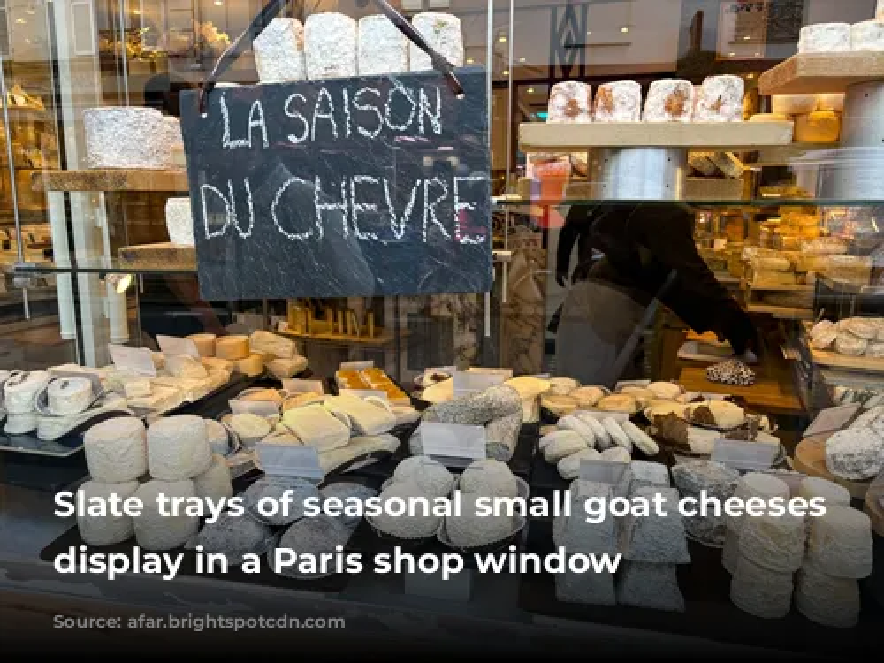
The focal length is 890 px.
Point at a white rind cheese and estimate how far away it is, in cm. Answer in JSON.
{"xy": [163, 524], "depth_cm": 92.7}
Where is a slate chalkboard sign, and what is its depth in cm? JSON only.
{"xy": [342, 188], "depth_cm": 84.4}
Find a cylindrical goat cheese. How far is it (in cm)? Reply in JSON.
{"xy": [128, 138], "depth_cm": 100.0}
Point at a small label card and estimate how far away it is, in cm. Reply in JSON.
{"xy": [453, 442], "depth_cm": 105.5}
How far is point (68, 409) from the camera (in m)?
1.123
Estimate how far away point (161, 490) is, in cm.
94.0
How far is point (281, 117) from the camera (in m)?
0.843
